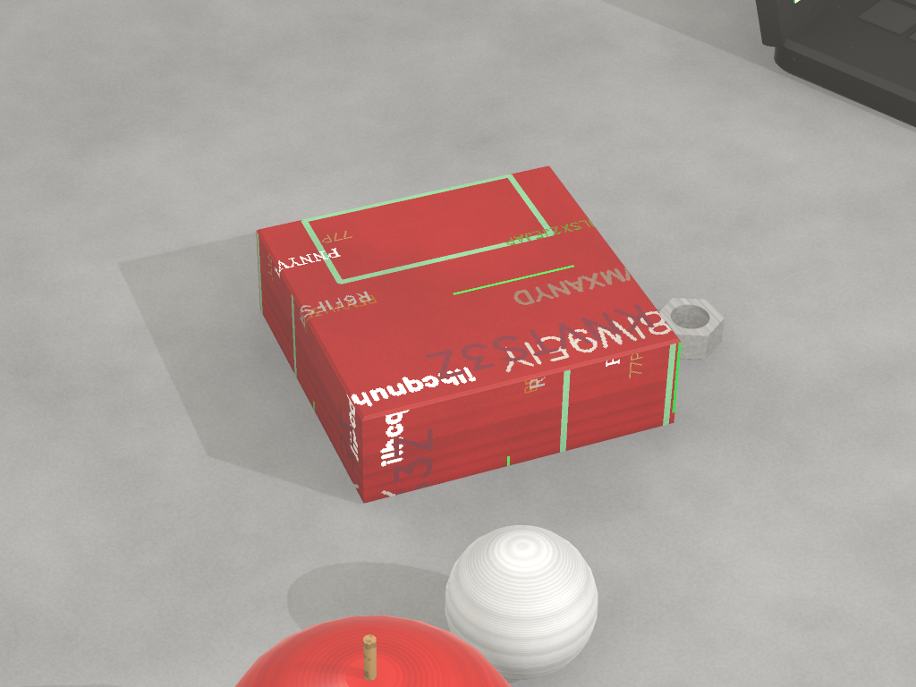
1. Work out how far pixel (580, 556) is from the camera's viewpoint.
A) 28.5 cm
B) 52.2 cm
B
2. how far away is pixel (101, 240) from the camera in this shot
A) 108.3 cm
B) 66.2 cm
B
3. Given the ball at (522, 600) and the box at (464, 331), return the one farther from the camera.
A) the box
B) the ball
A
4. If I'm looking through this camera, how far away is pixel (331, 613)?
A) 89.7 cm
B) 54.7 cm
B
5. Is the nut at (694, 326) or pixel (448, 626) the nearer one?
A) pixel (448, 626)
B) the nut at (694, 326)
A
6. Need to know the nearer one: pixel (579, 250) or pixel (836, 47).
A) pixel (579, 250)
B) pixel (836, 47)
A
